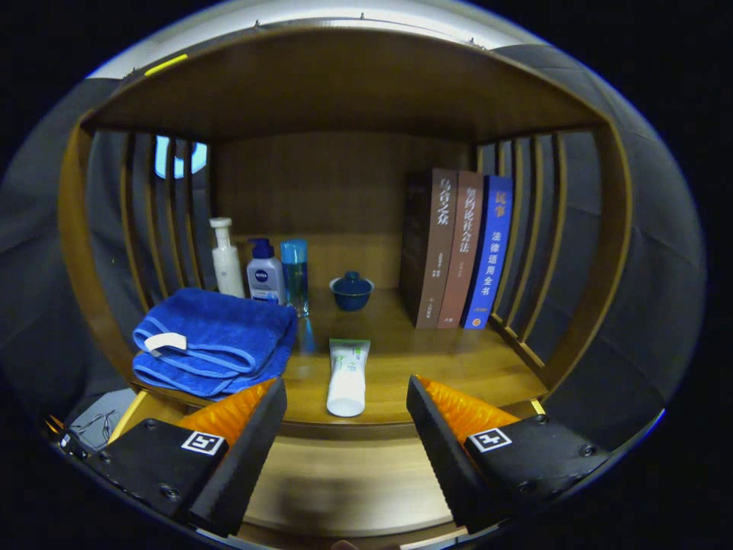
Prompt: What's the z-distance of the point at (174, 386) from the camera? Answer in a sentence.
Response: Measured from the camera, the point at (174, 386) is 18.8 cm away.

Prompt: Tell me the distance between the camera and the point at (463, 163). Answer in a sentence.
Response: The estimated depth of the point at (463, 163) from the camera is 44.0 cm.

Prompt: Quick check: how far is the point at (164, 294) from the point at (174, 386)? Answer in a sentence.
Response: A straight line from the point at (164, 294) to the point at (174, 386) would be 16.9 cm long.

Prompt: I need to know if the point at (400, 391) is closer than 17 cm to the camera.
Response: no

